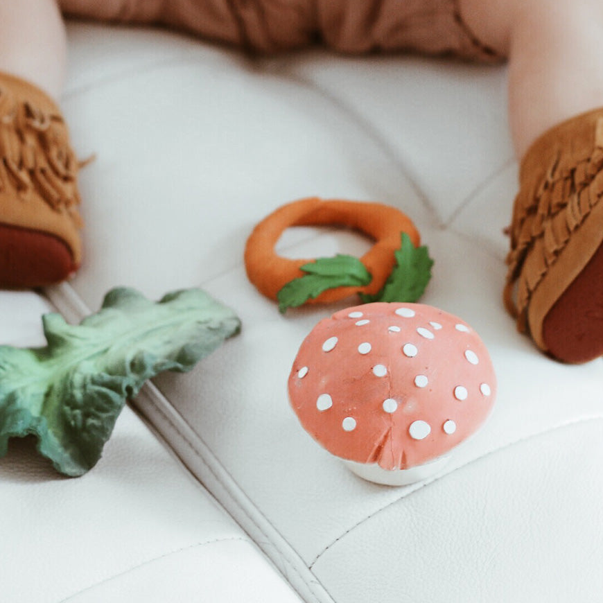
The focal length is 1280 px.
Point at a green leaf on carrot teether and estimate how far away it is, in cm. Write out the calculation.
Position in the image: (323, 279)
Opposite edges: (277, 297), (362, 264)
Size in the image = sqrt((362 - 277)^2 + (297 - 264)^2) = 91 px
Real size: about 3.6 cm
Distance = focal length * real size / size in the image = 1280 * 3.6 / 91 = 50.6 cm
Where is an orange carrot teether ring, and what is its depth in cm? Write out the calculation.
Position in the image: (337, 267)
Opposite edges: (244, 259), (424, 248)
Size in the image = sqrt((424 - 244)^2 + (259 - 248)^2) = 180 px
Real size: about 7.3 cm
Distance = focal length * real size / size in the image = 1280 * 7.3 / 180 = 51.9 cm
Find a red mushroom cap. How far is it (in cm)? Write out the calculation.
Position in the image: (391, 384)
Opposite edges: (288, 388), (495, 381)
Size in the image = sqrt((495 - 288)^2 + (388 - 381)^2) = 207 px
Real size: about 6.9 cm
Distance = focal length * real size / size in the image = 1280 * 6.9 / 207 = 42.7 cm
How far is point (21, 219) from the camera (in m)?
0.504
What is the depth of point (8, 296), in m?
0.519
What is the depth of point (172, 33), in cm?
65.7
